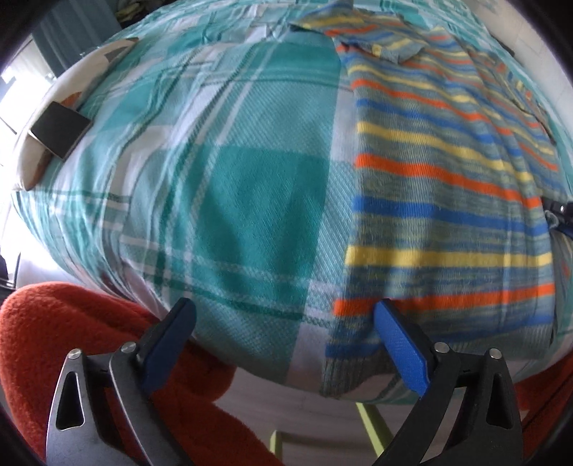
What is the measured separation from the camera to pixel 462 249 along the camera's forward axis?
0.101 m

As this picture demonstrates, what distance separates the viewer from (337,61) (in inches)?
6.08

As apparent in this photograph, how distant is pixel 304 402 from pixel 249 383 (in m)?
0.166

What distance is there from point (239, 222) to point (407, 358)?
0.345ft

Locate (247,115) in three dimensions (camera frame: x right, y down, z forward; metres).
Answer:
(-0.025, -0.086, 0.137)

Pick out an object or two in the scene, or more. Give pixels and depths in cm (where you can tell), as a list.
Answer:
- teal plaid bedspread (233,179): 12.3 cm
- dark phone (59,134)

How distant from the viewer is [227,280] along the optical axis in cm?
11.5

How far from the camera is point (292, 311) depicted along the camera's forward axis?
111 mm

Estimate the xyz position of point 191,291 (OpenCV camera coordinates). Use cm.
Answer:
(-5.4, 3.1, 11.8)

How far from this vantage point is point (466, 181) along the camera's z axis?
110 mm

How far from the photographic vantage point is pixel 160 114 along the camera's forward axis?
0.149 m

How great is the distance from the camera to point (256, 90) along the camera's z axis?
14.5 cm

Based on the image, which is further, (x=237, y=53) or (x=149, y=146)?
(x=237, y=53)

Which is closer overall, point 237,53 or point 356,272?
point 356,272

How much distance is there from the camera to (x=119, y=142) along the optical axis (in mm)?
145

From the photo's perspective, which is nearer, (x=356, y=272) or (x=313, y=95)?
(x=356, y=272)

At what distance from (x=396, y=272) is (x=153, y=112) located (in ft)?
0.748

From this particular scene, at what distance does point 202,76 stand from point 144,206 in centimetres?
14.0
